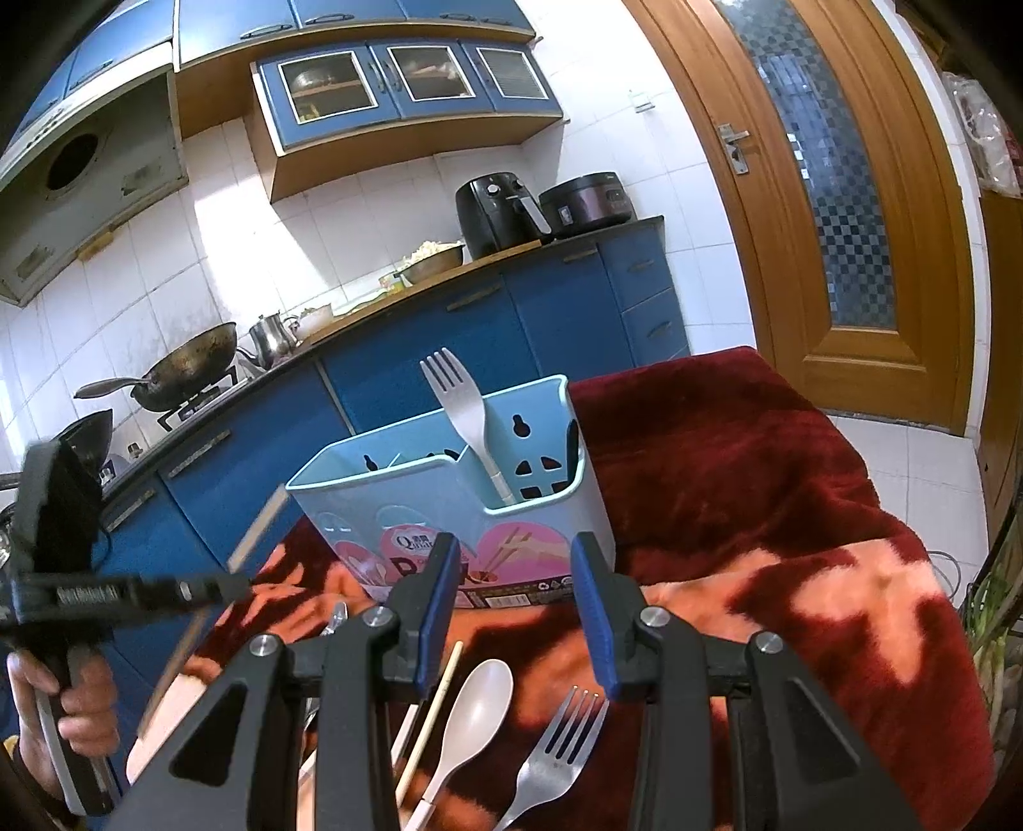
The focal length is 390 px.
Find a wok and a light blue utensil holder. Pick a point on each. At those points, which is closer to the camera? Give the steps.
Wok: pixel (200, 362), depth ≈ 62.0 cm
Light blue utensil holder: pixel (382, 491), depth ≈ 19.6 cm
Depths: 19.6 < 62.0
Closer to the camera: light blue utensil holder
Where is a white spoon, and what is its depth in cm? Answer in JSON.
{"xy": [484, 697], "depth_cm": 15.5}
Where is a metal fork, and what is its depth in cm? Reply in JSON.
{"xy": [545, 777], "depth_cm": 11.7}
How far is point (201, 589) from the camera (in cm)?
14.5
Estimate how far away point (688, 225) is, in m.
1.13
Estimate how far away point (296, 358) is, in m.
0.60
